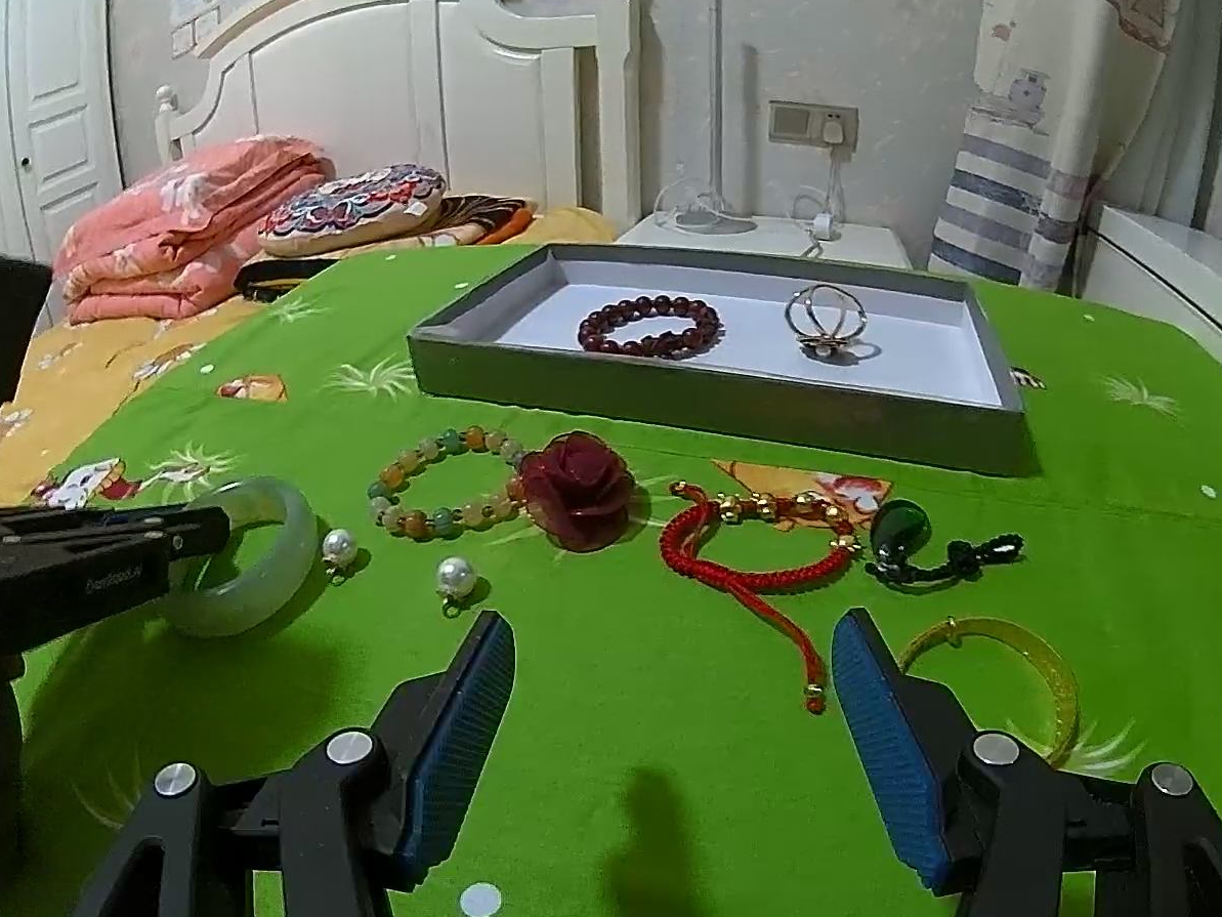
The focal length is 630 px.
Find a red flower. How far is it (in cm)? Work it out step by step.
Location: (575, 483)
Endpoints: (550, 443), (608, 544)
Span in the image = √((608 − 550)² + (544 − 443)²) = 116 px
Real span ≈ 4.2 cm
Distance from the camera = focal length × real span ÷ span in the image = 630 × 4.2 ÷ 116 = 22.8 cm
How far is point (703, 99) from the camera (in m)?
1.107
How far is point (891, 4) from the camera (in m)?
0.911
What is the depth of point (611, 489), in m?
0.225
